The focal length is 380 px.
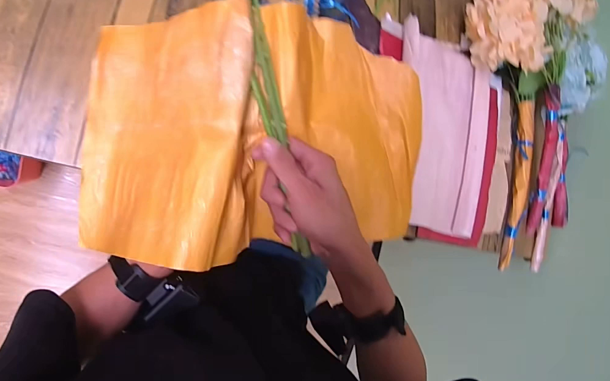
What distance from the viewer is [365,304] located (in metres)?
0.373

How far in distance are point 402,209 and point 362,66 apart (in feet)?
0.591

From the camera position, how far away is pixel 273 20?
0.363 meters

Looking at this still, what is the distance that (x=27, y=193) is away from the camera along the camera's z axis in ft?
2.965

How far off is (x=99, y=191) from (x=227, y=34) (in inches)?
8.22

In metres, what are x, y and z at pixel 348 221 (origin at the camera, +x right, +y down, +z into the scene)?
(0.041, 0.029, 0.350)

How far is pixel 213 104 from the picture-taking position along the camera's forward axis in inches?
13.14

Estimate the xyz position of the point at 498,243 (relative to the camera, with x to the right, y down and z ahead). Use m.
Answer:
(0.349, 0.093, 0.603)

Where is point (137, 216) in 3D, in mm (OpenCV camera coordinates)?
(-156, 26, 331)

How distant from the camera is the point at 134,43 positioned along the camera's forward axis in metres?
0.357

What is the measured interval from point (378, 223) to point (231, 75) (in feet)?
0.795

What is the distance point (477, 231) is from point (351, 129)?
29.5 centimetres

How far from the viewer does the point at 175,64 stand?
0.348 m

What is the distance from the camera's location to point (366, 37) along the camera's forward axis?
471mm

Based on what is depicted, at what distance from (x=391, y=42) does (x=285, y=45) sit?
0.620 ft

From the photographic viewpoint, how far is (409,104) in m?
0.454

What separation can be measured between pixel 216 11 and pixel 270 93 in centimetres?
10.0

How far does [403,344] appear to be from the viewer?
38.3 cm
